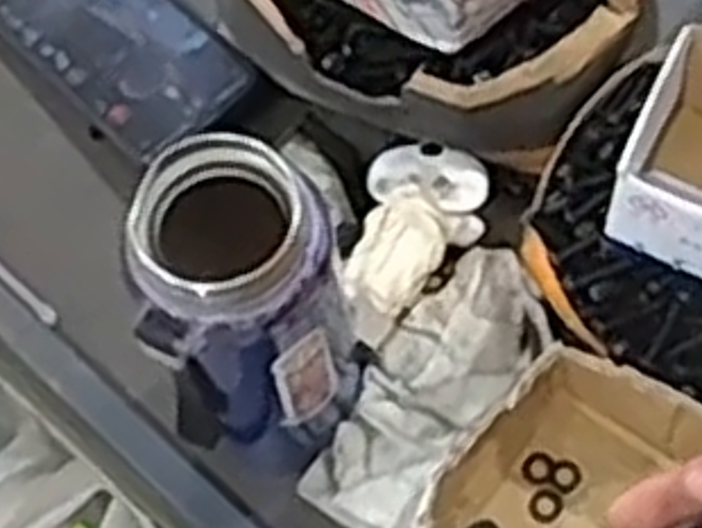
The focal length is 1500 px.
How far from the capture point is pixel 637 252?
0.659 m

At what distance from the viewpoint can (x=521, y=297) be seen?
2.400 ft

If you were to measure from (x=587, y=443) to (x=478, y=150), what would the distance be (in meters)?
0.160

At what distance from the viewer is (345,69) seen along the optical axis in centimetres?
74.9

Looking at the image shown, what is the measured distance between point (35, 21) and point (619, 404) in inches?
14.70

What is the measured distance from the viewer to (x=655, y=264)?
660 millimetres

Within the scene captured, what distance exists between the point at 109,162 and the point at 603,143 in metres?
0.265

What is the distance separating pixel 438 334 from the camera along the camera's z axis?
0.710m

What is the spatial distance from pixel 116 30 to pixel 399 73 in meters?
0.166

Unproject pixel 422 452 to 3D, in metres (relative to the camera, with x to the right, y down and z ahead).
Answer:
(0.033, 0.086, 0.697)

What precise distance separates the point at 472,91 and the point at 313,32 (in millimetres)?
88

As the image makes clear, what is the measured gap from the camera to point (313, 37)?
746 millimetres

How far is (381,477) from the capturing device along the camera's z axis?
0.689 meters

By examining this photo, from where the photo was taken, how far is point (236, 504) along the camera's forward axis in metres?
0.726

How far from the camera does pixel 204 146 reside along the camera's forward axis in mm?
553

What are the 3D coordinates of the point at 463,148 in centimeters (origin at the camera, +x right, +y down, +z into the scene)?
(5.8, -6.0, 77.3)

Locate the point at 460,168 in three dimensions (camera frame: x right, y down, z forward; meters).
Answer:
(0.055, -0.048, 0.757)

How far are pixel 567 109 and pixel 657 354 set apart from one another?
14.3cm
